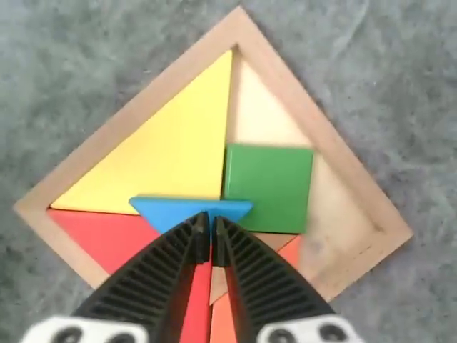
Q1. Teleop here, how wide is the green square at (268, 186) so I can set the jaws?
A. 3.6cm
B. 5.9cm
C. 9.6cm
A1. A

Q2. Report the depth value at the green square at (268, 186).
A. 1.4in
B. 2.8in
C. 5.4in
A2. C

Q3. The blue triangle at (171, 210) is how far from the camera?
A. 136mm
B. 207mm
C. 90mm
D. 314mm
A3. A

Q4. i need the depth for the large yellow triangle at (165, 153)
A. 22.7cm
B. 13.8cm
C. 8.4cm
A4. B

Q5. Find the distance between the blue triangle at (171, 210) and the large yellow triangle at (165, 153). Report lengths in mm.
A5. 24mm

